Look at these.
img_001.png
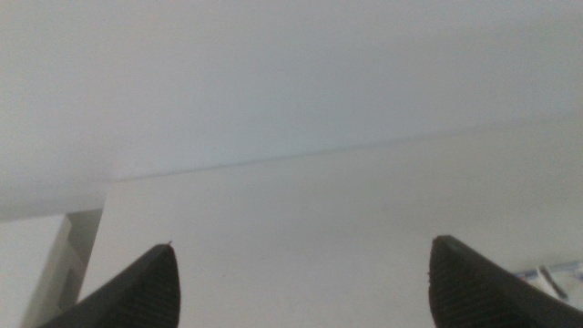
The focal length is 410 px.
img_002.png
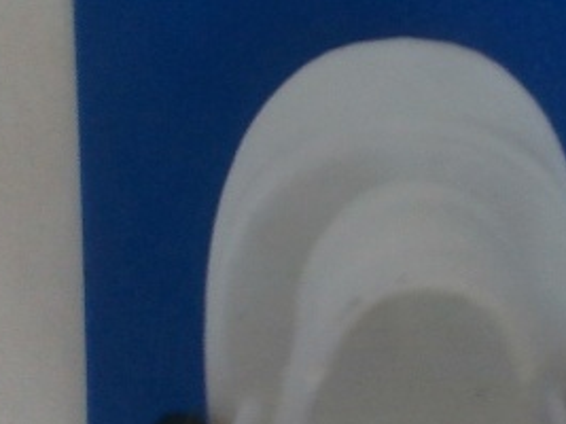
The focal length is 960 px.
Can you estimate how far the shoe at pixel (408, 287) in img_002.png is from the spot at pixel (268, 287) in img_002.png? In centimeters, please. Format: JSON {"result_cm": 2.4}
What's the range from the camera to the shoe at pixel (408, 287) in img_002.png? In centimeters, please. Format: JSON {"result_cm": 10.6}
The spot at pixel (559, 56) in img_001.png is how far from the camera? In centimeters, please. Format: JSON {"result_cm": 63.4}
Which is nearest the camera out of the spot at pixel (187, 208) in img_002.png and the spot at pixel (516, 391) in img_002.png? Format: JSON {"result": "spot at pixel (516, 391) in img_002.png"}
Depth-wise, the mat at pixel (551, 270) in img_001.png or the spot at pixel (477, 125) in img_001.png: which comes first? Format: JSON {"result": "mat at pixel (551, 270) in img_001.png"}
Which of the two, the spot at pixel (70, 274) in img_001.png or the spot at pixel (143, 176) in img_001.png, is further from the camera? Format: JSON {"result": "spot at pixel (143, 176) in img_001.png"}
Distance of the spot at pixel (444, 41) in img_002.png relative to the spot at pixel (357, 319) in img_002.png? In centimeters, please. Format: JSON {"result_cm": 4.3}
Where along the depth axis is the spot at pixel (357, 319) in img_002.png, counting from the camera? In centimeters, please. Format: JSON {"result_cm": 10.7}
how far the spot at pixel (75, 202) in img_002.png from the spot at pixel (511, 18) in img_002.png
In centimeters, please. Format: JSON {"result_cm": 6.6}
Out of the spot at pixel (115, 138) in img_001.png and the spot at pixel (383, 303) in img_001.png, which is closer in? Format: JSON {"result": "spot at pixel (383, 303) in img_001.png"}
